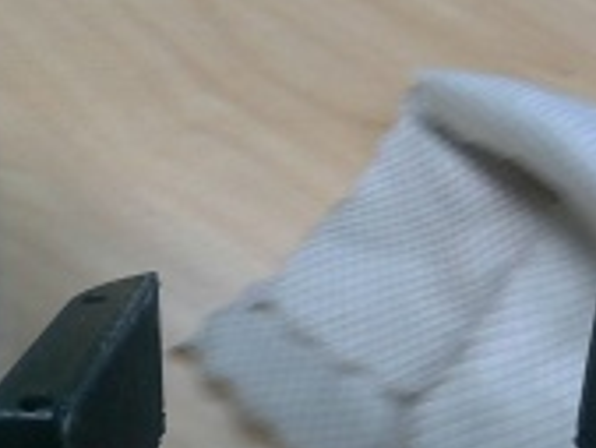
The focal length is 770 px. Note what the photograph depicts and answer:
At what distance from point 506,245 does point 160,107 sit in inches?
4.38

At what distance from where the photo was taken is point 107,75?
0.247 meters

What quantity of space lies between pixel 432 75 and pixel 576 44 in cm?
8.6

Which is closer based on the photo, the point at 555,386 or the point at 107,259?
the point at 555,386

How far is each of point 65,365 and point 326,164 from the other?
6.25 inches

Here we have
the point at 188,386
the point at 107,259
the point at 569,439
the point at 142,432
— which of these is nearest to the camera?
the point at 142,432

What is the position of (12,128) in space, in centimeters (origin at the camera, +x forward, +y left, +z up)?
(22.9, 8.4, 2.8)

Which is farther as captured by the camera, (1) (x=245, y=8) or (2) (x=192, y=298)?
(1) (x=245, y=8)

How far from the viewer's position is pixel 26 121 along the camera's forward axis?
0.758 ft

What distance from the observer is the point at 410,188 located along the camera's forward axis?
0.718 feet

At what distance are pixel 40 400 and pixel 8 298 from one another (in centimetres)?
13.2

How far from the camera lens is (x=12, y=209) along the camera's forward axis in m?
0.210

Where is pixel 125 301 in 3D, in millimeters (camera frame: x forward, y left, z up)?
(89, 20, -9)

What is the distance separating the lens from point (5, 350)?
0.180m

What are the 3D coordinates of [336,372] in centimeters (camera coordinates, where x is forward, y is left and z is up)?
(18.1, -0.9, -3.6)

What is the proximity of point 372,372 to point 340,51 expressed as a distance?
12.3 centimetres

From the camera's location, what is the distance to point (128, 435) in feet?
0.270

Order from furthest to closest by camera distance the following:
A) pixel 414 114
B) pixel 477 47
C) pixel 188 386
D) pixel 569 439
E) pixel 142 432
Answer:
pixel 477 47
pixel 414 114
pixel 188 386
pixel 569 439
pixel 142 432

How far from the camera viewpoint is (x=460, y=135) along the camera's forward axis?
21.4 centimetres

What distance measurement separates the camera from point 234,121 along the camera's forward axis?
9.32 inches

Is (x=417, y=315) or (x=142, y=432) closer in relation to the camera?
(x=142, y=432)

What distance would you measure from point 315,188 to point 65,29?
4.14 inches

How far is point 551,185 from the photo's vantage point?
0.623 feet
